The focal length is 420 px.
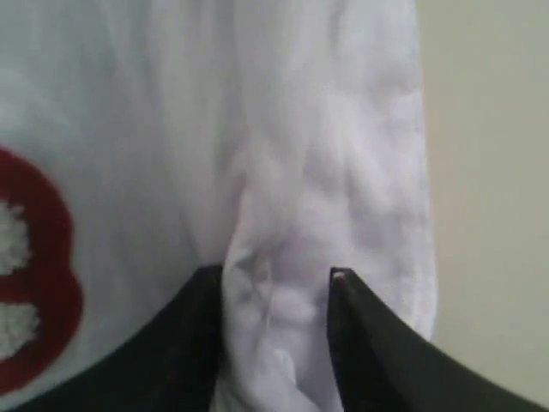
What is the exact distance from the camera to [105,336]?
0.415ft

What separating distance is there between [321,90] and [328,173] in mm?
24

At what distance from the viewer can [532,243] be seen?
5.06 inches

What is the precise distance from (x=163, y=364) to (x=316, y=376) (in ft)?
0.227

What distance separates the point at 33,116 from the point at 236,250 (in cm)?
6.5

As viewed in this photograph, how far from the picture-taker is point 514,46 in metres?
0.121

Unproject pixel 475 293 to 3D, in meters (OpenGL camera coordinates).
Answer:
(0.062, -0.032, -0.130)

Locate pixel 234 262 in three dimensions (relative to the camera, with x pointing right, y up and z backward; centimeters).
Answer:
(-1.1, -2.2, -12.1)

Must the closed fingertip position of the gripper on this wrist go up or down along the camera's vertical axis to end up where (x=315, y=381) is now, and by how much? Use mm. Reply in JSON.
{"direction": "down", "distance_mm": 27}

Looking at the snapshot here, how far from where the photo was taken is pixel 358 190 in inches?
4.90

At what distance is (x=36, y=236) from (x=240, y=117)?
6.5cm

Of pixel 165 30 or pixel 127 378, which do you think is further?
pixel 165 30

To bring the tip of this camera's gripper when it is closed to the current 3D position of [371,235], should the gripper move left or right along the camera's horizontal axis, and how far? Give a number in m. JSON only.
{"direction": "right", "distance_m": 0.028}

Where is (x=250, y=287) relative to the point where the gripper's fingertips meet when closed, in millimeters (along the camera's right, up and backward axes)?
(-8, 3, -2)

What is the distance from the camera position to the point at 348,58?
0.404 feet

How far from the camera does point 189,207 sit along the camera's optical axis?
4.84 inches

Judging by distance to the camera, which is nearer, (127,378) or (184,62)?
(127,378)

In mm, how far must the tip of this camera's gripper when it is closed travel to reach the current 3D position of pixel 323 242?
21

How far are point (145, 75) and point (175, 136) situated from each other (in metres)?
0.018

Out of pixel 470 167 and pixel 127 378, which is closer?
pixel 127 378

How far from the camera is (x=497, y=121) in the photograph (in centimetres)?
12.4

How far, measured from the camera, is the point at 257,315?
0.121 m

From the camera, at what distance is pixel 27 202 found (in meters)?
0.114

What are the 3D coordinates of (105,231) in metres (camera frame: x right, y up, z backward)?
(-0.048, -0.013, -0.121)
